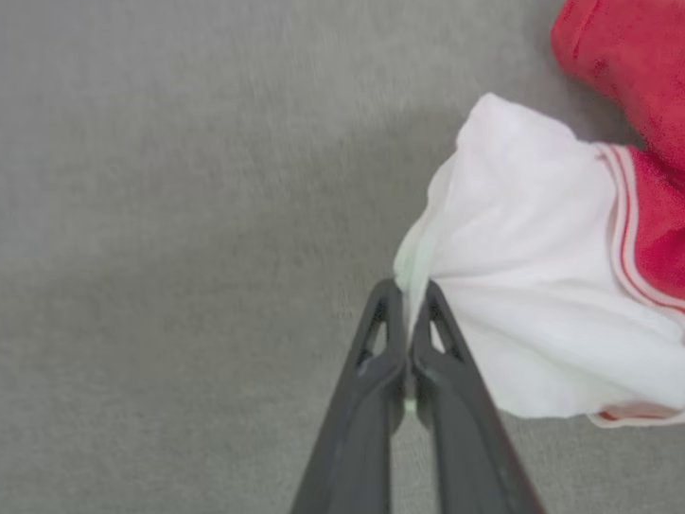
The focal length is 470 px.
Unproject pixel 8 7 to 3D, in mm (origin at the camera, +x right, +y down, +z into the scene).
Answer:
(-190, -142, 274)

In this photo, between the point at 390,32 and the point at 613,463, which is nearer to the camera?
the point at 613,463

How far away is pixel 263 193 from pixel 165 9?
0.126 metres

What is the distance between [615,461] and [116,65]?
1.033 feet

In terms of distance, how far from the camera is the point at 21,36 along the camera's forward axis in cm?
26.7

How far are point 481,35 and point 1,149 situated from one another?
25.5cm

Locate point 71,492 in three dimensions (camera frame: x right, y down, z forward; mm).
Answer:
(-113, 99, 216)

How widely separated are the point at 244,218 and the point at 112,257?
62 millimetres

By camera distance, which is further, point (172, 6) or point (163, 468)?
point (172, 6)

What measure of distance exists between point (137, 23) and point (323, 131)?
12.4 cm

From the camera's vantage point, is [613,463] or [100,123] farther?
[100,123]

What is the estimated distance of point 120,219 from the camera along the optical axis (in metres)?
0.233

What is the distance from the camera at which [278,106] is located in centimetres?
23.8

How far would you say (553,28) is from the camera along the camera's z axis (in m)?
0.224

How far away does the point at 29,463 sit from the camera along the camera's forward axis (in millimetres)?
219

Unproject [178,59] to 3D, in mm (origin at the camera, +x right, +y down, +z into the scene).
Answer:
(-86, -104, 251)

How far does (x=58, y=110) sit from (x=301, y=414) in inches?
7.73

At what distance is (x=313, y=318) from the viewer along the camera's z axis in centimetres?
21.5

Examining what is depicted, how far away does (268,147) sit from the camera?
0.766ft

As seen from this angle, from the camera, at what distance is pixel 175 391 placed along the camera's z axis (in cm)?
21.5

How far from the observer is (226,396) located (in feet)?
0.699
